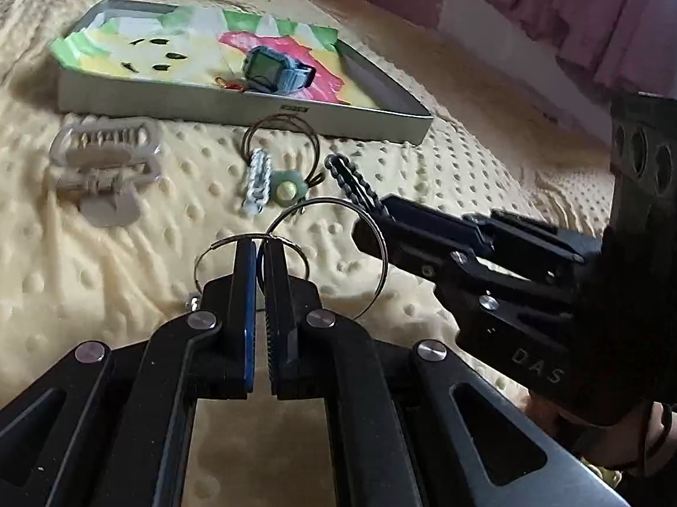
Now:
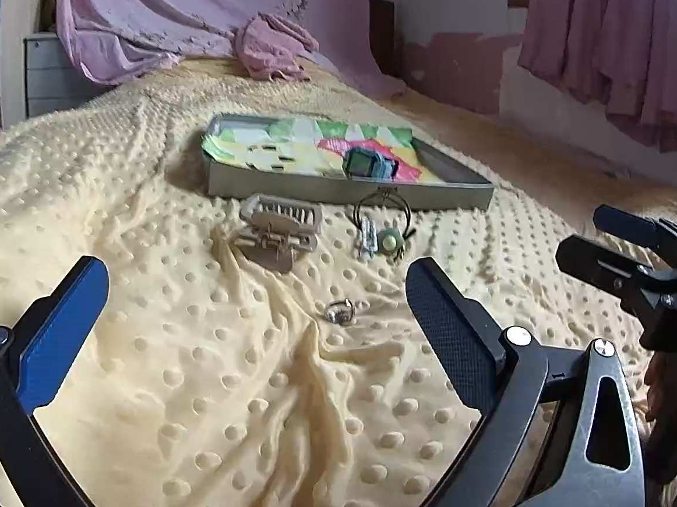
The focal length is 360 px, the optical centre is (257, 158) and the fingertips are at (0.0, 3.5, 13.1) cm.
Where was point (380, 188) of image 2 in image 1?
[284, 107]
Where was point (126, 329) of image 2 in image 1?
out of view
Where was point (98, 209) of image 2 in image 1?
out of view
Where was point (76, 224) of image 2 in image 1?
out of view
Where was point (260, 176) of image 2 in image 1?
[124, 86]
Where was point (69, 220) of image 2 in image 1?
out of view
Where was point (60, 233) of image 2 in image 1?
out of view
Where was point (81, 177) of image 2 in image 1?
out of view
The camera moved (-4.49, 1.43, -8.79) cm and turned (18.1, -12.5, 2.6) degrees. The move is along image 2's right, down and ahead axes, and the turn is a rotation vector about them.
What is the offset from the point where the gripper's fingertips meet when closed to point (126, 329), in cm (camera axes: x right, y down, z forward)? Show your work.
In image 1: out of view, so can't triangulate
Estimated depth ≈ 16.3 cm
Right of the camera ≈ -6.8 cm
Down from the camera ≈ 8.9 cm
From the fingertips = (right, down, depth) - fingertips = (-6.8, 8.9, 16.3) - (0.0, 3.5, 13.1) = (-6.8, 5.4, 3.2) cm
Between the fingers? no
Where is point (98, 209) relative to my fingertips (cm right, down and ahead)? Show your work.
In image 1: out of view, so can't triangulate
Estimated depth ≈ 27.1 cm
Right of the camera ≈ -13.0 cm
Down from the camera ≈ 4.2 cm
From the fingertips = (right, down, depth) - fingertips = (-13.0, 4.2, 27.1) - (0.0, 3.5, 13.1) = (-13.0, 0.7, 14.0) cm
Between the fingers? no
